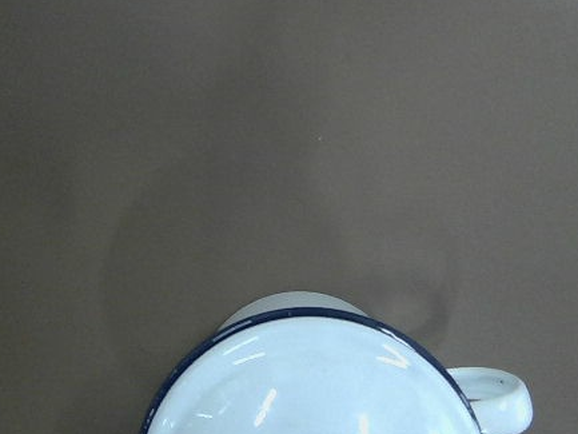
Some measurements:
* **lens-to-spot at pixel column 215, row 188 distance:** 29.2 cm
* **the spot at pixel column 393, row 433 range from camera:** 17.5 cm
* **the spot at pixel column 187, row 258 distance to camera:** 29.2 cm
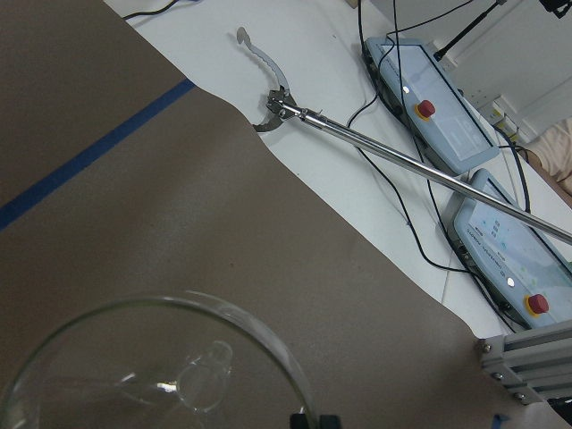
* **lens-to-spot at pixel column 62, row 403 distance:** 20.3 cm
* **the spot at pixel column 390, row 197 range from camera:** 61.3 cm
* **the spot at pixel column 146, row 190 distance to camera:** 28.2 cm
